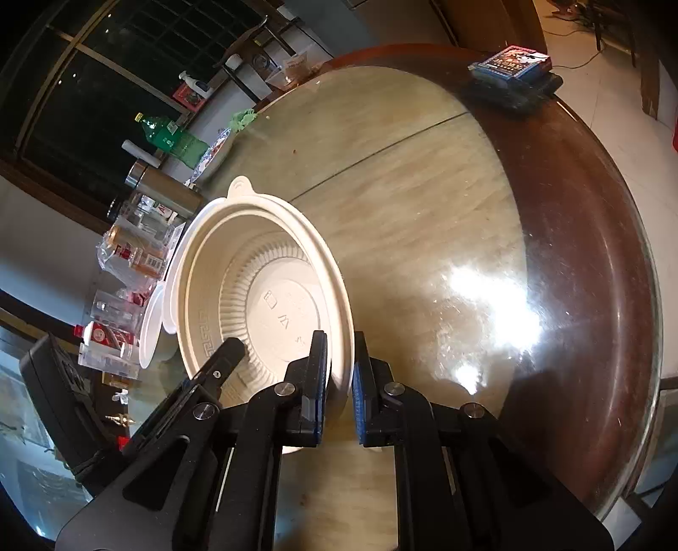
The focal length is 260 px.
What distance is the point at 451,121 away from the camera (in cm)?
21.0

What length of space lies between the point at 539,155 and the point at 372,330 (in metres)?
0.198

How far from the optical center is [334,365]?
0.098 metres

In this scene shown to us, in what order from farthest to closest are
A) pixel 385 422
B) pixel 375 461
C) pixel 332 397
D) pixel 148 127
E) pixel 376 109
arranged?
pixel 148 127 → pixel 376 109 → pixel 375 461 → pixel 332 397 → pixel 385 422

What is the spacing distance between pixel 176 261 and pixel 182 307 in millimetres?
158

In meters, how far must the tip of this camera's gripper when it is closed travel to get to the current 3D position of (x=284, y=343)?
0.049

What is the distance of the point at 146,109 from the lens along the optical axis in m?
0.996

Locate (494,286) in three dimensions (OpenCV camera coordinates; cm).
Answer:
(10.1, 0.6, 14.5)

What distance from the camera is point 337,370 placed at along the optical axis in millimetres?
97

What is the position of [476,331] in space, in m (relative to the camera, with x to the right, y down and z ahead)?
(0.087, 0.033, 0.143)

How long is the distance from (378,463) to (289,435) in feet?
0.393

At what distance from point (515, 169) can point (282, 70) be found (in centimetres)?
66.0

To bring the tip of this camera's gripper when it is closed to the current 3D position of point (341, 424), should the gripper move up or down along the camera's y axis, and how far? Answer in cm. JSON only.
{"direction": "down", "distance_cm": 7.2}

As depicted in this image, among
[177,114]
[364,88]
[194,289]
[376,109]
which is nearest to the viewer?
[194,289]

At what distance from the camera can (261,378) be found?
6.51 inches

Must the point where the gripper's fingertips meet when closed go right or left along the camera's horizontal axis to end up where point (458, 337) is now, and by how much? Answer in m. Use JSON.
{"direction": "right", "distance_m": 0.076}

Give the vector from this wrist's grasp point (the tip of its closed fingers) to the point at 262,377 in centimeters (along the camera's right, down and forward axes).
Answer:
(-5.2, 3.3, 3.6)

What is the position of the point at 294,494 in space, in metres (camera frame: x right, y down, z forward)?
(-0.035, 0.186, 0.165)

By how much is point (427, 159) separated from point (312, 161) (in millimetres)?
165

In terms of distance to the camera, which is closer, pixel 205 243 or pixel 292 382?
pixel 292 382

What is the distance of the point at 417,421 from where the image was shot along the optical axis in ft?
0.209

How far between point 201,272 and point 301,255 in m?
0.076

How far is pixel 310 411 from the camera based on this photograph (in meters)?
0.073

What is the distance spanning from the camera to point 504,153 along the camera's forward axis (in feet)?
0.544

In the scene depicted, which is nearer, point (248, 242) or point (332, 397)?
point (332, 397)

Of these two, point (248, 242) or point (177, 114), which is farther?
point (177, 114)

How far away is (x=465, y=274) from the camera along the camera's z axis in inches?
6.29
